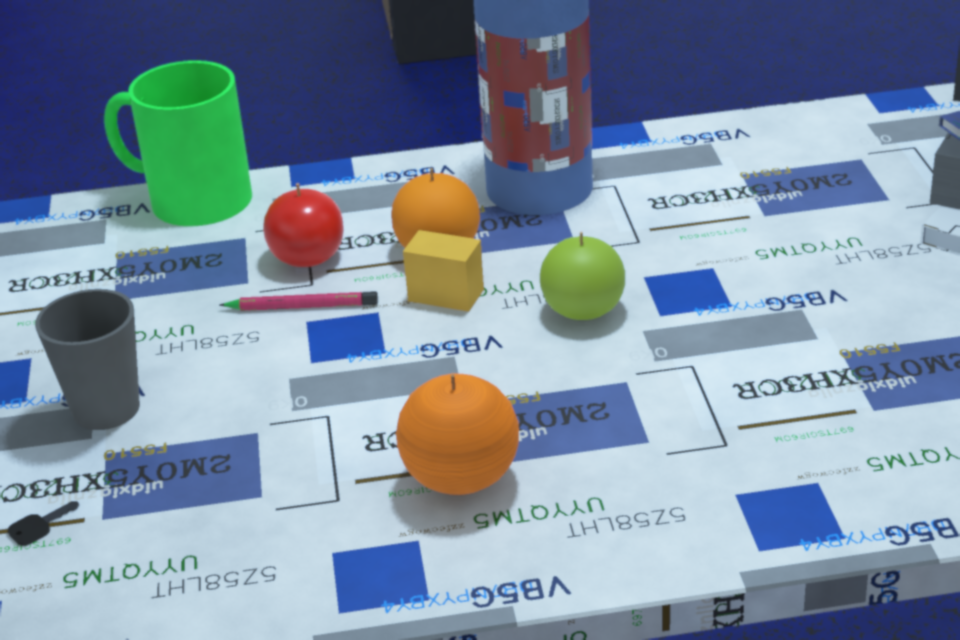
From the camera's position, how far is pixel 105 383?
1127mm

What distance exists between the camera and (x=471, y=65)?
321.3 centimetres

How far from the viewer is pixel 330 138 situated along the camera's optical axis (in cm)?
300.6

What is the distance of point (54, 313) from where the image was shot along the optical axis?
45.05 inches

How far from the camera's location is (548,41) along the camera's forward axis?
126.6cm

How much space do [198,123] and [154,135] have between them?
0.038 m

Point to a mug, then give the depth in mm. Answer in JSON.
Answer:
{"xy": [186, 142], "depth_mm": 1324}

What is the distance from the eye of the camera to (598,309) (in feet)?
3.945

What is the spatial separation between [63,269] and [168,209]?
9.9 cm

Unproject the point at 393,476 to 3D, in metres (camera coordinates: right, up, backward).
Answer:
(-0.056, -0.102, -1.095)

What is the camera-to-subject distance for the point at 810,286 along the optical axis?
1.246 meters

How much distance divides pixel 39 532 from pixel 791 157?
69.1 centimetres

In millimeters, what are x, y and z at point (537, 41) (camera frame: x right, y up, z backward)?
(43, 209, -1264)

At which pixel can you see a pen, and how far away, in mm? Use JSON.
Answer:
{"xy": [303, 301], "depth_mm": 1255}

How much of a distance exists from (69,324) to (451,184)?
307 mm

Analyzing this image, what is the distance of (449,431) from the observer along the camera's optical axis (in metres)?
1.031

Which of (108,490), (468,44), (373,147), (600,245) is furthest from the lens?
(468,44)

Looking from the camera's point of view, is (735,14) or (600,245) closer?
(600,245)

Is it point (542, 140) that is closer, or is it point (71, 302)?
point (71, 302)
